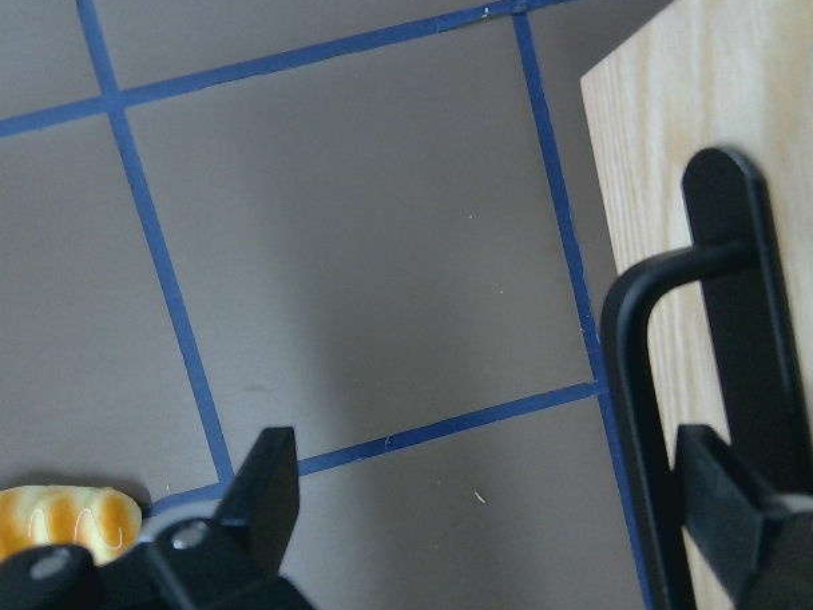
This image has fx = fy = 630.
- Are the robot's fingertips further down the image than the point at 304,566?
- No.
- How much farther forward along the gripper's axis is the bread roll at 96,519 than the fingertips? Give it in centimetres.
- 15.7 centimetres.
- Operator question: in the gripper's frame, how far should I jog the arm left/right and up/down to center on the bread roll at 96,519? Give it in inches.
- 8.0 inches to the left / 4.8 inches down.
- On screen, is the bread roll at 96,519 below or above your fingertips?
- Below.
